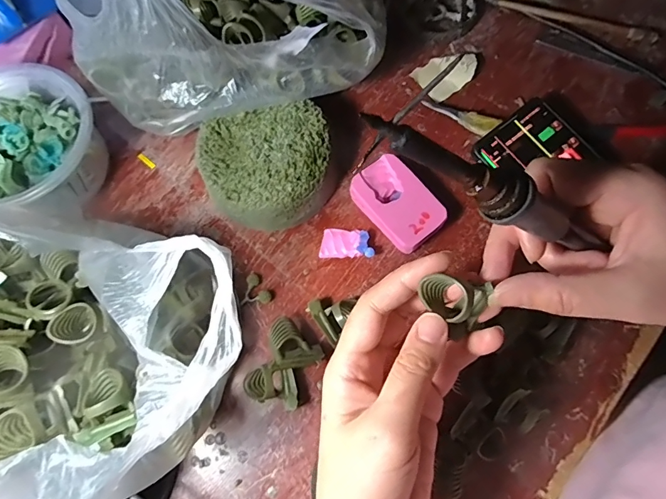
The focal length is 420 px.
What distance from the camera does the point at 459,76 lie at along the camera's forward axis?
1.179 ft

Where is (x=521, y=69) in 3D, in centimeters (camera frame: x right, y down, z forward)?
(16.8, -16.0, 36.1)

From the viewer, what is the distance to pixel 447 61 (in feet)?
1.19

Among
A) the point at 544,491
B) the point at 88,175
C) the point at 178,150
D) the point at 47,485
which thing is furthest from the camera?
the point at 178,150

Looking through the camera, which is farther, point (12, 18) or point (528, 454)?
point (12, 18)

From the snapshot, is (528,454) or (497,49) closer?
(528,454)

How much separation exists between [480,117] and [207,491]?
34.8 centimetres

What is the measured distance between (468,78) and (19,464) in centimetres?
38.8

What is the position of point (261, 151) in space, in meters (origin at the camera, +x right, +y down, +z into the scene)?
(-0.052, -0.073, 0.309)

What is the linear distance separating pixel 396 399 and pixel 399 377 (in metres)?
0.01

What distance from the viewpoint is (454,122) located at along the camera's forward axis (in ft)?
1.15

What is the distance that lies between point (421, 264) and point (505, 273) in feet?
0.14

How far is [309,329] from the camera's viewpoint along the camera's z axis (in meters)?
0.31

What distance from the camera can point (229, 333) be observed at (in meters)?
0.19

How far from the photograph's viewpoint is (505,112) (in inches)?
13.76

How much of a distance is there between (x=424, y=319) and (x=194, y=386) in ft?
0.37

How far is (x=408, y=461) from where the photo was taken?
0.18 metres

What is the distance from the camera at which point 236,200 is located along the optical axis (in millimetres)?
309

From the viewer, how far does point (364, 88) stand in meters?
0.37

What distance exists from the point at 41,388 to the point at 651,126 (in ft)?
1.60

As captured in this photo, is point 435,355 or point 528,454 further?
point 528,454

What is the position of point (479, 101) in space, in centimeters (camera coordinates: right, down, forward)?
(12.9, -13.0, 35.8)

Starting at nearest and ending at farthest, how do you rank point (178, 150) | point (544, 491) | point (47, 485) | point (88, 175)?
point (47, 485) < point (544, 491) < point (88, 175) < point (178, 150)
